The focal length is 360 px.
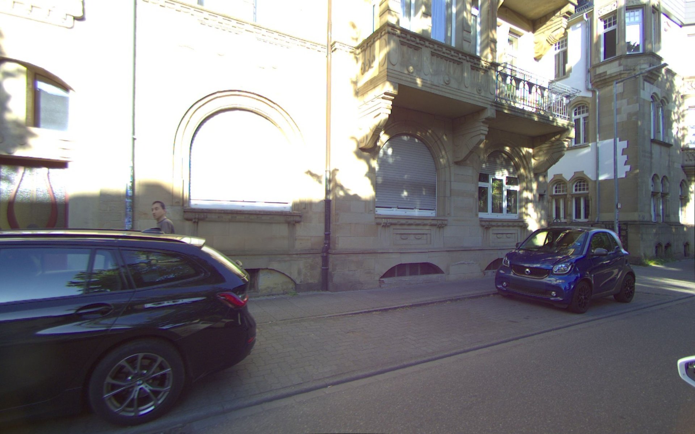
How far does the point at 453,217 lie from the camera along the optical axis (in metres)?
9.62

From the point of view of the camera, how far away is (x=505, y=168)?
1117 centimetres

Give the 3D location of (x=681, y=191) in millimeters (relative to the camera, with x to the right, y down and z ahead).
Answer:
(17110, -1416, 18415)

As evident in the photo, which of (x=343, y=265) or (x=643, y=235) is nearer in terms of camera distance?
(x=343, y=265)

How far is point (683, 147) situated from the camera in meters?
17.8

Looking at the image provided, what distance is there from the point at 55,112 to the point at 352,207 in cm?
867

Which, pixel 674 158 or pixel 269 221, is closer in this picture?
pixel 269 221

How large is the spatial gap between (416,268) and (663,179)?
15.9 metres

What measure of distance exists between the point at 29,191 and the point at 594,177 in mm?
19998

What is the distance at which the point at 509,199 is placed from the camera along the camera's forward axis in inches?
466

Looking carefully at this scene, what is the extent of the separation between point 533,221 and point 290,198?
26.8 ft

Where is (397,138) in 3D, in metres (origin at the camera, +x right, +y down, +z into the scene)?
(1.20, -1.98, 9.05)

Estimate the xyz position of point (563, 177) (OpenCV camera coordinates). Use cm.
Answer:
(1080, -208, 1807)

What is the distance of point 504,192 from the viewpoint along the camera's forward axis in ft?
37.0

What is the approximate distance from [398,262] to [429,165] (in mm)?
2675

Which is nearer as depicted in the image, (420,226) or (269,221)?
(269,221)

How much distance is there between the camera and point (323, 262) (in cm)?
771

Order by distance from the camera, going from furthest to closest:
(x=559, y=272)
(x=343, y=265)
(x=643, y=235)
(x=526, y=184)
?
(x=643, y=235)
(x=526, y=184)
(x=343, y=265)
(x=559, y=272)

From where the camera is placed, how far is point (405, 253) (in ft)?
28.5

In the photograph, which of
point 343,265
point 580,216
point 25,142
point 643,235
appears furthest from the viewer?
point 580,216

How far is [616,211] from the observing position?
15979mm

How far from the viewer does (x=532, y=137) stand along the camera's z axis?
37.3 ft

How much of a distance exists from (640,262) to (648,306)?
10.4 metres
